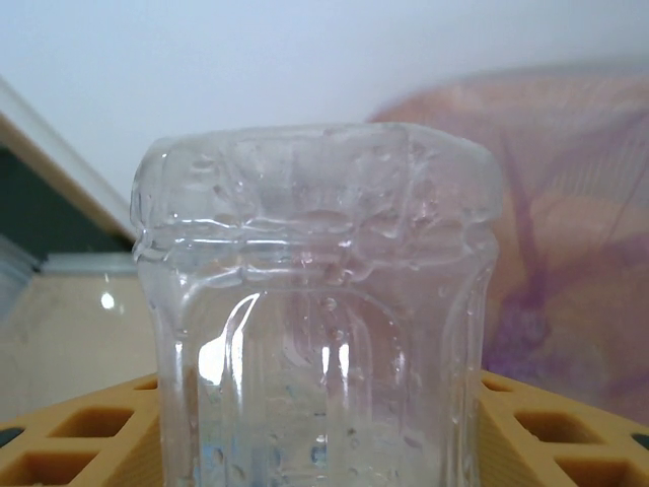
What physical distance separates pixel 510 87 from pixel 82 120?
57.1cm

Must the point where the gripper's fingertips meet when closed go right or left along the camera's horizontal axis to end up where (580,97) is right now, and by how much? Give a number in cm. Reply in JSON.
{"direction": "right", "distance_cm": 17.4}

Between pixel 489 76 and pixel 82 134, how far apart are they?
57.2cm

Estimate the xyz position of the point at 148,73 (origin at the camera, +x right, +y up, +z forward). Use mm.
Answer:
(-211, 204, 483)

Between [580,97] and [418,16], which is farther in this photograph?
[418,16]

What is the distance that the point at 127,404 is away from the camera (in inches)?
2.85

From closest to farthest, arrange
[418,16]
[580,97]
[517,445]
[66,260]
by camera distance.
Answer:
[517,445] < [580,97] < [418,16] < [66,260]

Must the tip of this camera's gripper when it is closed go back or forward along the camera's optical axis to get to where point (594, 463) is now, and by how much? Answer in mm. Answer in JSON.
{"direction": "back", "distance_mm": 35}

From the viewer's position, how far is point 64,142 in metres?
0.632

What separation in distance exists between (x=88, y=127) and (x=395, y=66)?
0.459 meters

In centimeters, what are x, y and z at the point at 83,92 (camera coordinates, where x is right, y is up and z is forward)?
(-32.0, 19.9, 53.2)

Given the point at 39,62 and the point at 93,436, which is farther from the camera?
the point at 39,62

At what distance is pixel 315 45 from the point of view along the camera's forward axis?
40.9 cm

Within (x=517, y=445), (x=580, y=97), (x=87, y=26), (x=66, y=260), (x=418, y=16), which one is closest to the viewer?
(x=517, y=445)

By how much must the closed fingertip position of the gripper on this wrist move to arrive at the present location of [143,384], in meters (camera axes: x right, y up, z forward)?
(-0.037, 0.004, -0.012)

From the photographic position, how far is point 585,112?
0.270 m

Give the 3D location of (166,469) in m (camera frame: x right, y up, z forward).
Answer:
(-0.028, -0.042, 0.073)

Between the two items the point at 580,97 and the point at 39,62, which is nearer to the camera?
the point at 580,97

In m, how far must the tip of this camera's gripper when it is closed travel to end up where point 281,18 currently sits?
0.395

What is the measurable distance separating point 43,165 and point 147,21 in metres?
0.396

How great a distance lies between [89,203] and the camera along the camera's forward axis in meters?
0.745

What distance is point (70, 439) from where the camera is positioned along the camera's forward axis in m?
0.061

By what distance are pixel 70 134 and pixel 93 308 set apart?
30.0cm

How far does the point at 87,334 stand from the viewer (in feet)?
2.205

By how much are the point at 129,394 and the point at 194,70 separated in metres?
0.467

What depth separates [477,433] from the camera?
0.246 feet

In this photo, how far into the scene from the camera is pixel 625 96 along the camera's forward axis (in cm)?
25.6
